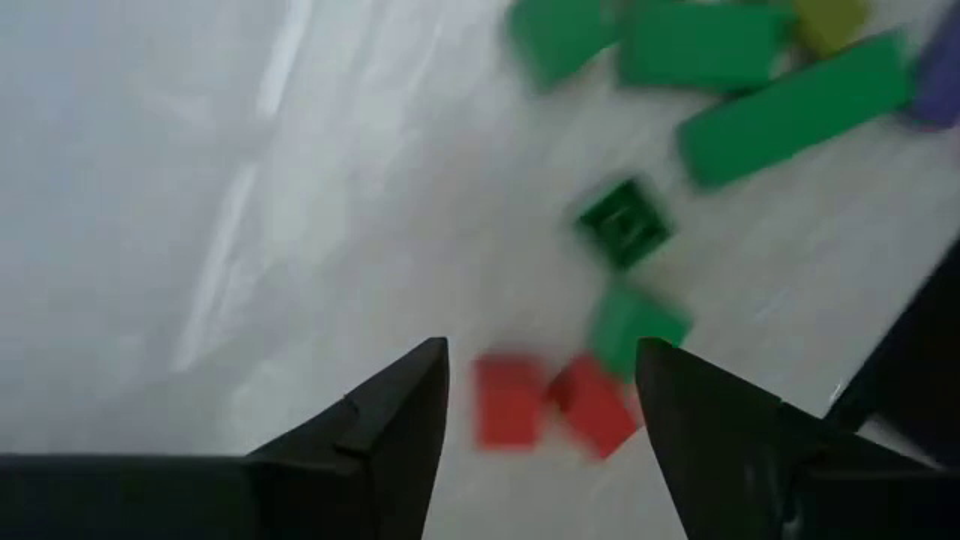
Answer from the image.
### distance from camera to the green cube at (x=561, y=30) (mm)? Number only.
167

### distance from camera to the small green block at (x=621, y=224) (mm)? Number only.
212

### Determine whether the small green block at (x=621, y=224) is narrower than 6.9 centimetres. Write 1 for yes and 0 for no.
1

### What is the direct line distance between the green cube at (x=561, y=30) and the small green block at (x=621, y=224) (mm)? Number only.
84

